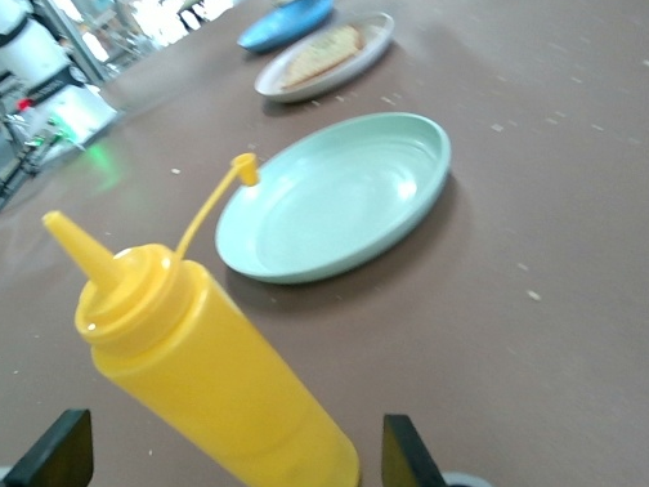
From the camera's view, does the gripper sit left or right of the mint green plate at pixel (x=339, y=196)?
left

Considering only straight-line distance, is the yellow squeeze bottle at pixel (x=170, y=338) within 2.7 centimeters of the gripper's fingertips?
no

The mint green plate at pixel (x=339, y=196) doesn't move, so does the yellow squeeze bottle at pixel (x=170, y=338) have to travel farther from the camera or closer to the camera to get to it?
farther

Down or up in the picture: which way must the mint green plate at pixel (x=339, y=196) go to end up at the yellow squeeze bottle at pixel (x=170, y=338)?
down

